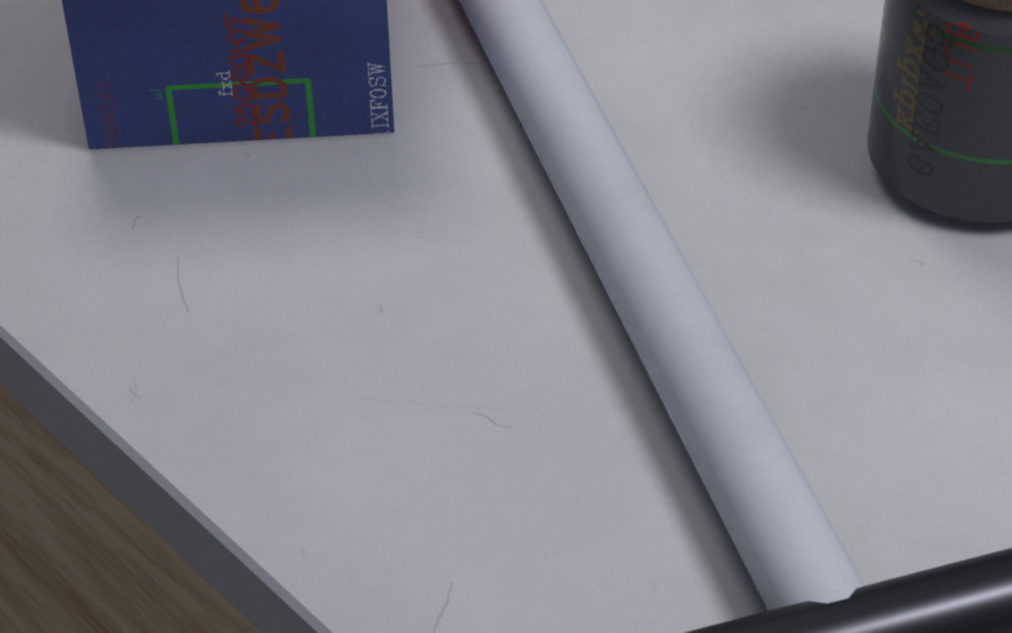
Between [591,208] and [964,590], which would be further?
[591,208]

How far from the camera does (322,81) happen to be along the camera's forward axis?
71.6 cm

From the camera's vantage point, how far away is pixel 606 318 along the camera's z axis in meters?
0.669

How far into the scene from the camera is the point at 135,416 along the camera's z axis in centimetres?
64.2

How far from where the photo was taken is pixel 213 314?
672 millimetres

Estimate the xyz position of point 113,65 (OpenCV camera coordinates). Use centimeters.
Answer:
(-12.3, -7.9, 70.6)

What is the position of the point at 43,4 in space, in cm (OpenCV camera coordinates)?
(-16.2, -10.9, 78.8)

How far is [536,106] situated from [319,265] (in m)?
0.086

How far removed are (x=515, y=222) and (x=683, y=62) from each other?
0.100 m

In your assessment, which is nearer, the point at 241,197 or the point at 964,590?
the point at 964,590

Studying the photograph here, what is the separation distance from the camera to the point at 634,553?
0.603 m

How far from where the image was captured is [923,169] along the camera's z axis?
2.249ft

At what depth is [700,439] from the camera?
1.988 feet

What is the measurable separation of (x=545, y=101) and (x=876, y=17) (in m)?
0.140

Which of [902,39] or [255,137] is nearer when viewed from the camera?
[902,39]

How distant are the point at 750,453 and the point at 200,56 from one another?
0.229m

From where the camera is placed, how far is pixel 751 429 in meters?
0.600

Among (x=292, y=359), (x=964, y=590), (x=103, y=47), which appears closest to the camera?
(x=964, y=590)

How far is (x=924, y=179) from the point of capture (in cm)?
68.7

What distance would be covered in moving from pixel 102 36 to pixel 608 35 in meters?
0.177

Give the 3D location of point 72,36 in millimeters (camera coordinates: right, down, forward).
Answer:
(-135, -87, 697)

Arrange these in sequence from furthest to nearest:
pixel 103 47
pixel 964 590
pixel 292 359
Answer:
pixel 103 47 → pixel 292 359 → pixel 964 590

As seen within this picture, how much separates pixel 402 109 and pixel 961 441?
222 millimetres
